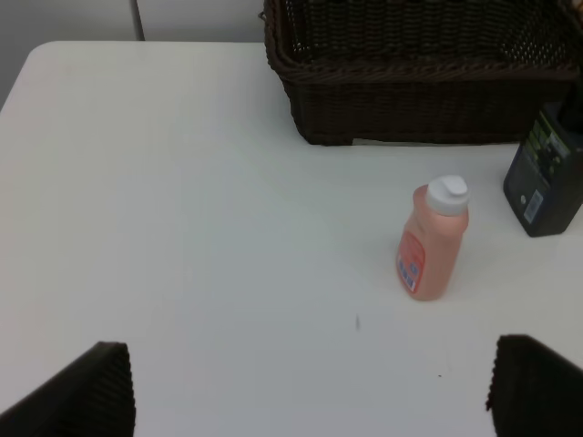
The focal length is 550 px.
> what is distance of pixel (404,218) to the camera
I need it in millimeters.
Approximately 498 mm
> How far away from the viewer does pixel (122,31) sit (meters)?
Approximately 0.706 m
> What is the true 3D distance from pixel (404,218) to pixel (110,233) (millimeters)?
Approximately 258 mm
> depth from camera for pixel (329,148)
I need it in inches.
Approximately 21.9 in
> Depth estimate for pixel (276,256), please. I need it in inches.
Approximately 18.4 in
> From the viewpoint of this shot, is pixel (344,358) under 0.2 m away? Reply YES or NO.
NO
